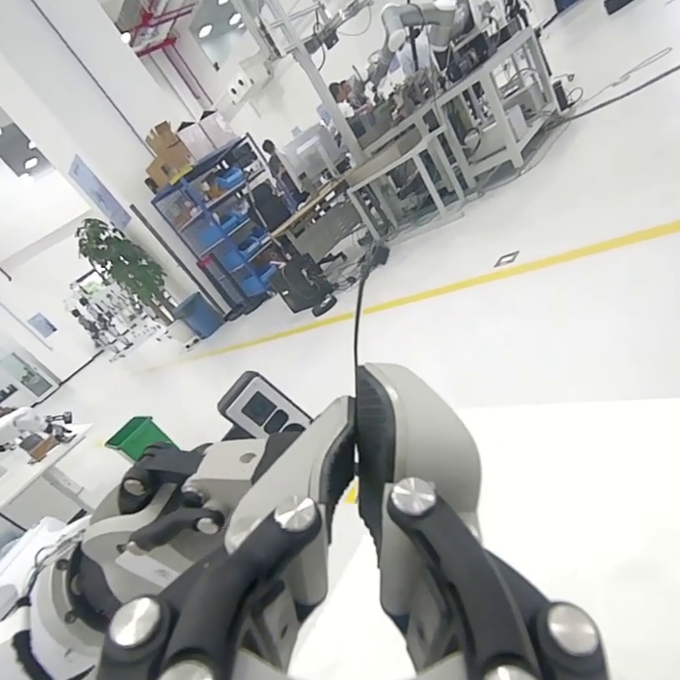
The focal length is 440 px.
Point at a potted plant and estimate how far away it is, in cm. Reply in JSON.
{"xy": [118, 259], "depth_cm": 498.3}
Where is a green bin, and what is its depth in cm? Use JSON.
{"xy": [140, 431], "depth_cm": 238.6}
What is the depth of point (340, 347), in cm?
288.8
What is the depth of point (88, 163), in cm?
427.1
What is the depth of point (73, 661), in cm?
22.5
